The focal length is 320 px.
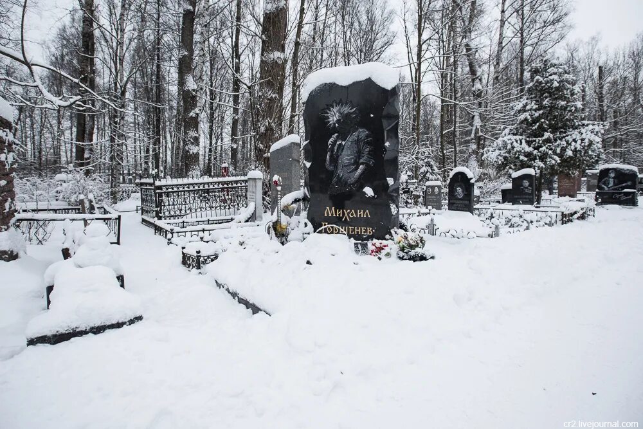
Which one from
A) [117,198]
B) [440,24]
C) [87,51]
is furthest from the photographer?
[117,198]

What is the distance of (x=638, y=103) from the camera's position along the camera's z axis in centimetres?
3070

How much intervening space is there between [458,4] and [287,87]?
34.8ft

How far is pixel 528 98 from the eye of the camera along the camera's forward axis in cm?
1738

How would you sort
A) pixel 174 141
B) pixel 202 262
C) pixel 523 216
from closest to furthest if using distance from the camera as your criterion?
pixel 202 262 < pixel 523 216 < pixel 174 141

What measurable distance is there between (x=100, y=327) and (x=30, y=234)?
21.2ft

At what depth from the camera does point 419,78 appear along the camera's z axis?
1622 cm

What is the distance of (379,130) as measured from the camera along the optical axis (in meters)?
6.05

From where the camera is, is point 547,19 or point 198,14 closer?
point 198,14

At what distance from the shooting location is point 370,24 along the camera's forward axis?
72.4 feet

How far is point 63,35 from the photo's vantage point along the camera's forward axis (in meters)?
18.8

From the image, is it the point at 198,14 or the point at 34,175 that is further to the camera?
the point at 34,175

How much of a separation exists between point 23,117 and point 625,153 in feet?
210

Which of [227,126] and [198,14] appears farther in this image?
[227,126]

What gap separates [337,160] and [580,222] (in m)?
8.82

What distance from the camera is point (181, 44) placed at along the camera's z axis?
518 inches

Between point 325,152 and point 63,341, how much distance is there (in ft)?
16.1

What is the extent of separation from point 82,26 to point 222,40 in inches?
218

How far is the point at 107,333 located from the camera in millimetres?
3762

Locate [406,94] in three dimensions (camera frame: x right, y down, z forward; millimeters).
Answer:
(8083, -11347, 30375)

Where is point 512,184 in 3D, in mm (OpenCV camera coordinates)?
(8328, -1316, 13938)

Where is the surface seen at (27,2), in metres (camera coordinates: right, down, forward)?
(-6.31, -4.54, 6.87)

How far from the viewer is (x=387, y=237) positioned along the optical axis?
599 cm
